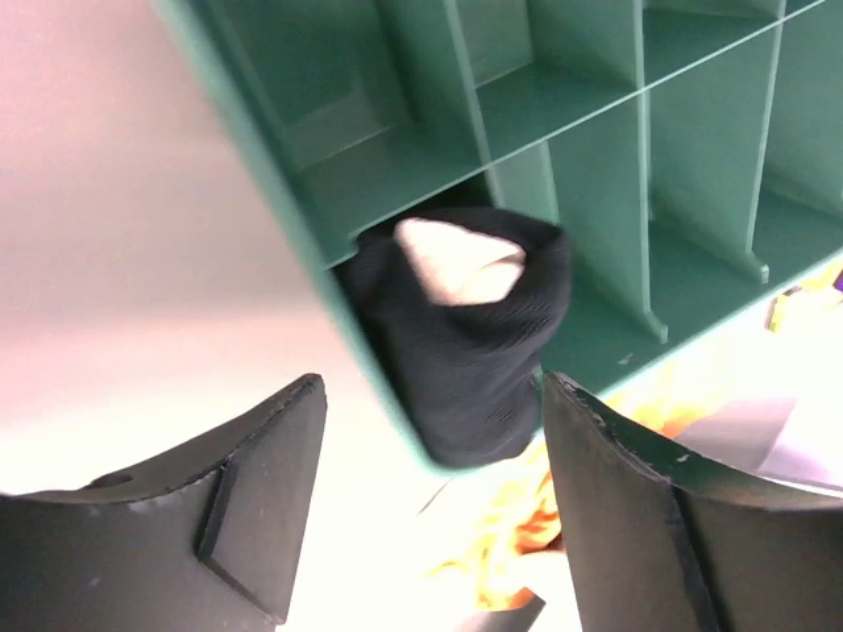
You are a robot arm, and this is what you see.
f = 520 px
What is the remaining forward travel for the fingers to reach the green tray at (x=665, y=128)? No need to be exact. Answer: 0.15 meters
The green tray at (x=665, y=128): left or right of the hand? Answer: Right
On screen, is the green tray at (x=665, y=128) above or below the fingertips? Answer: Above
